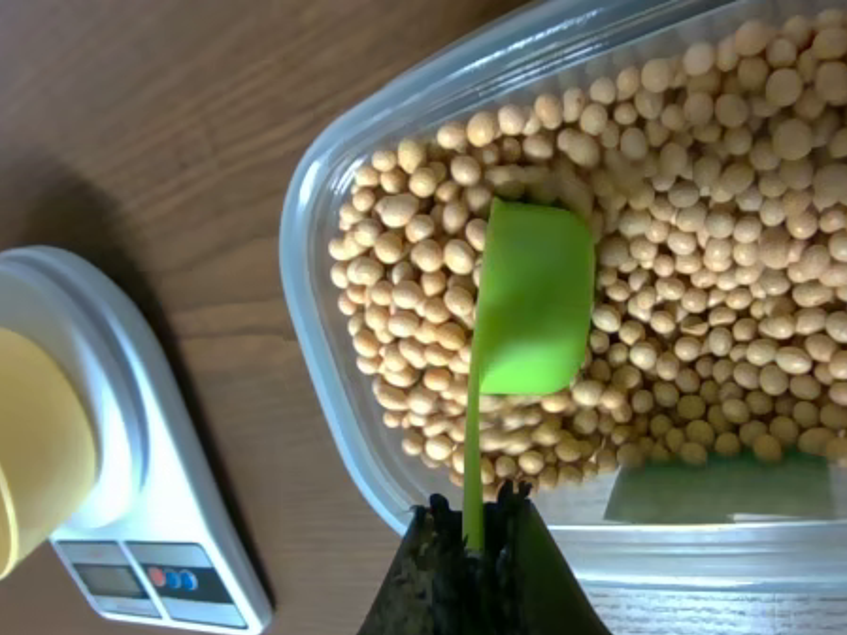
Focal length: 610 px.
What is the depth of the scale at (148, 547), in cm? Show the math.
Physical size ≈ 22.0 cm
Edges: (10, 251), (197, 630)
Size in pixels = √((197 - 10)² + (630 - 251)²) = 423 px
Distance from the camera = focal length · physical size / size in pixels = 610 · 22.0 / 423 = 31.7 cm
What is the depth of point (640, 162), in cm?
13.2
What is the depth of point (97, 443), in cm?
28.2
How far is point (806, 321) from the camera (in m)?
0.13
